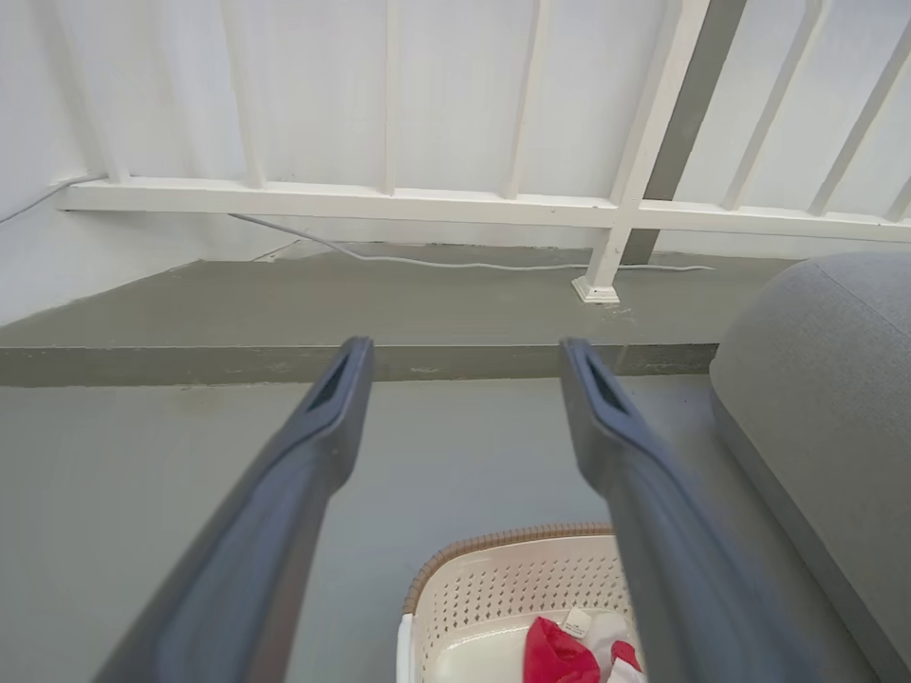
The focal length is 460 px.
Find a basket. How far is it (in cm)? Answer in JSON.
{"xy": [511, 577], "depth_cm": 45.0}
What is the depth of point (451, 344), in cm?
73.2
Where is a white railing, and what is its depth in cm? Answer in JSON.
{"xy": [257, 195], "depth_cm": 67.7}
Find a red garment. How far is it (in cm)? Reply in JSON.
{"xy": [561, 653], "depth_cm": 45.4}
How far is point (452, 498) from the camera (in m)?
0.599
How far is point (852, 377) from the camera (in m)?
0.458
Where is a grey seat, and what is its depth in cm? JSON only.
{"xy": [890, 434], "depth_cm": 41.7}
